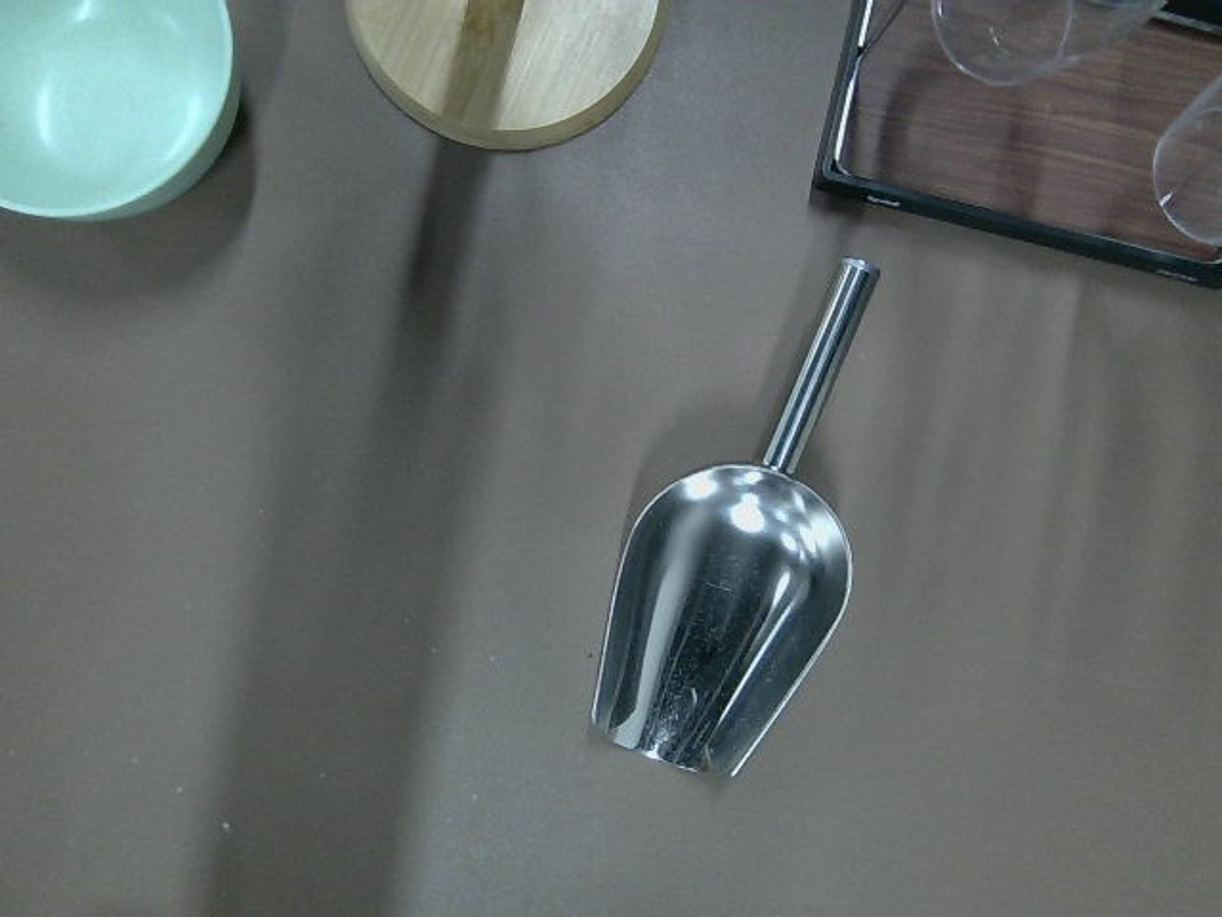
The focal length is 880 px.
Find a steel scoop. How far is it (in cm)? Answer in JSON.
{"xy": [726, 612], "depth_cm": 39.1}
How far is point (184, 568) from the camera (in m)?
0.40
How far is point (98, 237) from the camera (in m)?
0.40
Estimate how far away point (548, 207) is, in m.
0.41
